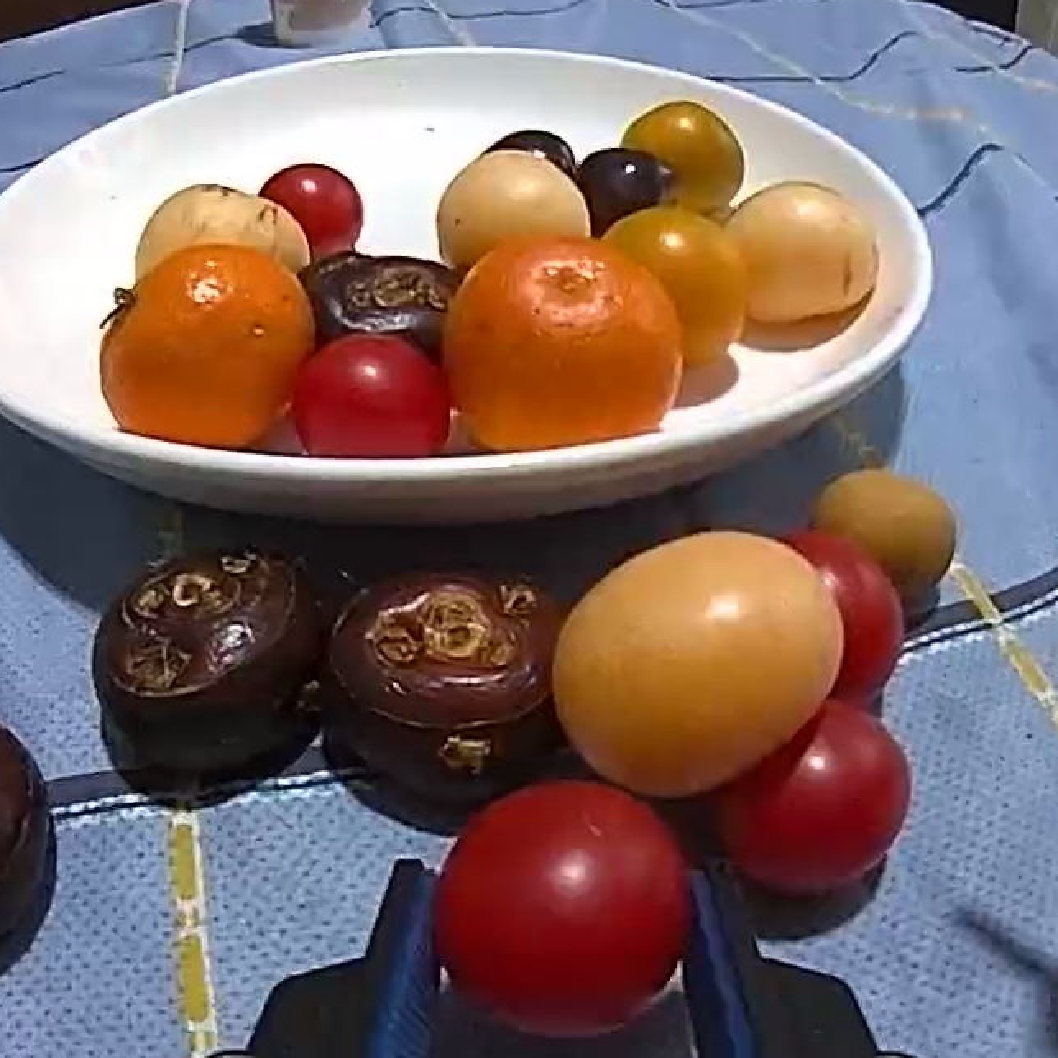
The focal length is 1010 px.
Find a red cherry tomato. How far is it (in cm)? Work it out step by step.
Location: (367, 395)
Opposite edges: (291, 396), (449, 396)
Span in the image = 449 − 291 = 158 px
True span ≈ 3.0 cm
Depth = focal length × true span / span in the image = 1010 × 3.0 / 158 = 19.2 cm
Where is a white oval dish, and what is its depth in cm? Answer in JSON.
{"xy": [38, 270], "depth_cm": 23.6}
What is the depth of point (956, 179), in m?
0.327
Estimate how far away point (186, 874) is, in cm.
14.8
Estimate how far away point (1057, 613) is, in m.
0.193
